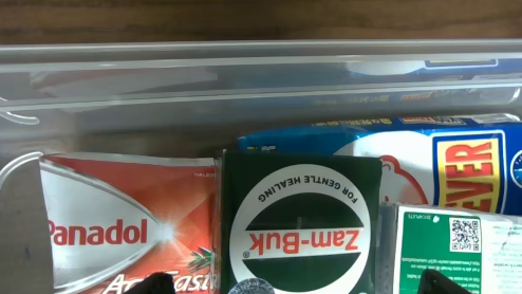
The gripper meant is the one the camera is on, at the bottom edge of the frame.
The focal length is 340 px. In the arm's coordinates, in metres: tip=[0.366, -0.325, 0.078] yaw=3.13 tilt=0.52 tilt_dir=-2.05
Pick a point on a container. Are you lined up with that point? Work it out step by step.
Container: at (160, 99)
Where the gripper would land: (267, 265)
Gap right in the picture ≈ -0.043 m
Gap up in the picture ≈ 0.067 m
Picture right, in the arm's axes = (cos(yaw), sin(yaw)) = (cos(3.13), sin(3.13)) = (-1.000, 0.012)
Picture up, in the arm's axes = (-sin(yaw), cos(yaw)) = (-0.012, -1.000)
Move = gap right · picture right + gap up · picture up = -0.043 · (-1.000, 0.012) + 0.067 · (-0.012, -1.000) = (0.042, -0.068) m
Goal = tip + move = (0.366, -0.325) + (0.042, -0.068) = (0.408, -0.393) m
Length of the move = √(0.042² + (-0.068)²) = 0.080 m
Lined up (within 0.02 m)? 0.080 ≥ 0.02, so no
